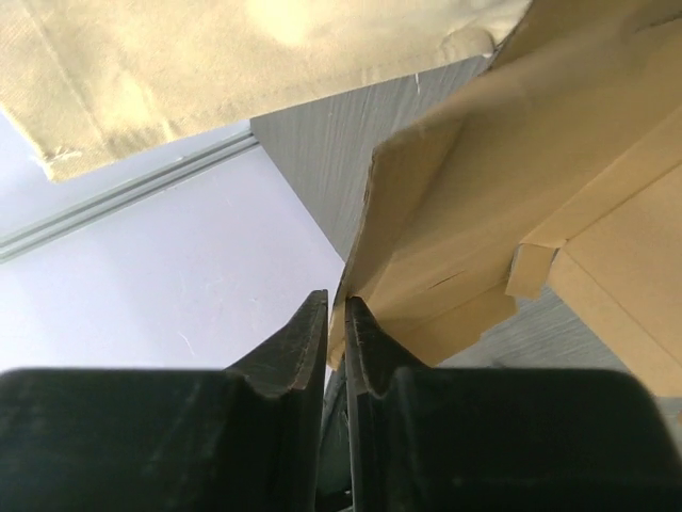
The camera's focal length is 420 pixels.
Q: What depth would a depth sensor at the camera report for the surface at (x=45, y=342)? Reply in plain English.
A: Close to 66.8 centimeters.
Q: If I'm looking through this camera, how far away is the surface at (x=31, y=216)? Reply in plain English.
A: I'd say 70.3 centimeters.
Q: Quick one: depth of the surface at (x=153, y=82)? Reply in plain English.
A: Estimated at 18.1 centimeters.
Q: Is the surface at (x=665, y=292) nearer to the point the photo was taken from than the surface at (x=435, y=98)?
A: Yes
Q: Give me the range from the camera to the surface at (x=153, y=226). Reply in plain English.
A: That's 77.1 centimeters.
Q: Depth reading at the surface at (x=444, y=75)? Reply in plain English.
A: Looks like 31.3 centimeters.
